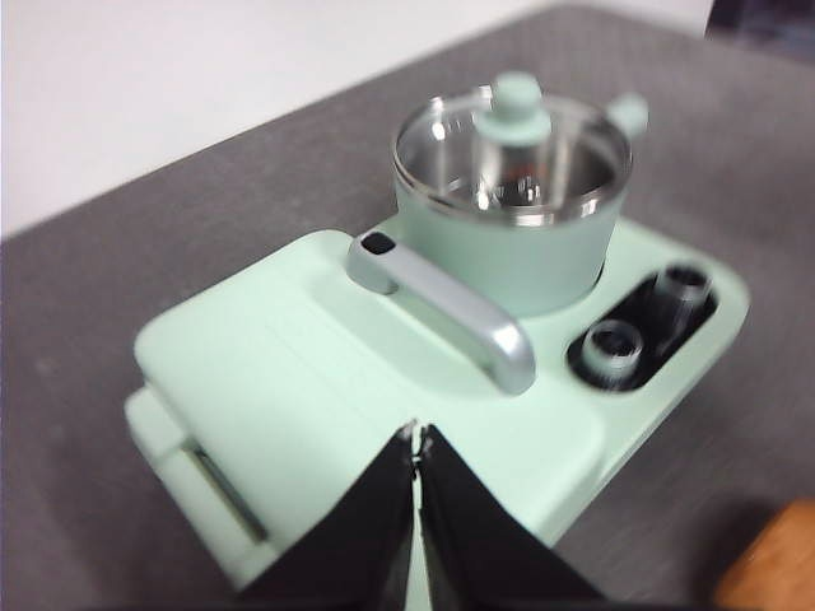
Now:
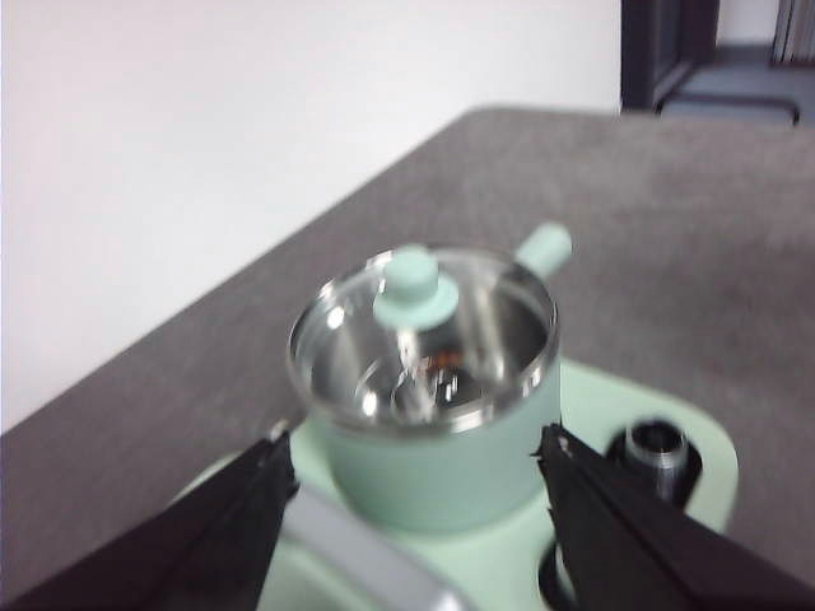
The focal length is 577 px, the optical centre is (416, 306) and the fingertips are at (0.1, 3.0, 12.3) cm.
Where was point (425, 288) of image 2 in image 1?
[526, 110]
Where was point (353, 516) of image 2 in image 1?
[439, 269]
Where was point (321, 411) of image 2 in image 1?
[420, 190]
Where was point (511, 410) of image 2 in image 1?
[569, 223]
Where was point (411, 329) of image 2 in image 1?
[504, 142]
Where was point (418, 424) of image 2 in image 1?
[495, 214]
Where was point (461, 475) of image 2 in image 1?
[520, 266]
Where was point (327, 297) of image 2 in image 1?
[436, 107]
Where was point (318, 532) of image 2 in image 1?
[412, 274]
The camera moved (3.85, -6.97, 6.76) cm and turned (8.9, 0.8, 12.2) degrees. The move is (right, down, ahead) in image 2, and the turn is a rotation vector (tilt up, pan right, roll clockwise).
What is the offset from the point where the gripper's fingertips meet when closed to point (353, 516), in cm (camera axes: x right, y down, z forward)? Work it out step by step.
In image 1: (439, 269)
Lens distortion: small
Corrected for the turn = (439, 269) rotated by (-8.9, -0.8, -12.2) degrees = (432, 355)
Shift in y = 355 - 516 = -161 px
Pixels from centre = 355 - 306 = 49 px
Depth = (focal length × move down - pixels from centre × move ahead) / shift = (577 × (-6.97) - 49 × 6.76) / (-161) = (-4021.69 - 331.24) / (-161) = -4352.93 / (-161) = 27.0 cm
Right of the camera = (x - centre x) × depth / focal length = (353 - 416) × 27.0 / 577 = -2.9 cm
Down from the camera = (y - centre y) × depth / focal length = (516 - 306) × 27.0 / 577 = 9.8 cm
From the fingertips = (right, down, depth) - fingertips = (-2.9, 9.8, 27.0) - (0.1, 3.0, 12.3) = (-3.0, 6.8, 14.7) cm
Between the fingers? no
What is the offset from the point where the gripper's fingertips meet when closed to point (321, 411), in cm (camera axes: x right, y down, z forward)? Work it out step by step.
In image 1: (420, 190)
Lens distortion: small
Corrected for the turn = (420, 190) rotated by (-8.9, -0.8, -12.2) degrees = (397, 283)
Shift in y = 283 - 411 = -128 px
Pixels from centre = 283 - 306 = -23 px
Depth = (focal length × move down - pixels from centre × move ahead) / shift = (577 × (-6.97) - (-23) × 6.76) / (-128) = (-4021.69 - (-155.48)) / (-128) = -3866.21 / (-128) = 30.2 cm
Right of the camera = (x - centre x) × depth / focal length = (321 - 416) × 30.2 / 577 = -5.0 cm
Down from the camera = (y - centre y) × depth / focal length = (411 - 306) × 30.2 / 577 = 5.5 cm
From the fingertips = (right, down, depth) - fingertips = (-5.0, 5.5, 30.2) - (0.1, 3.0, 12.3) = (-5.1, 2.5, 17.9) cm
Between the fingers? no
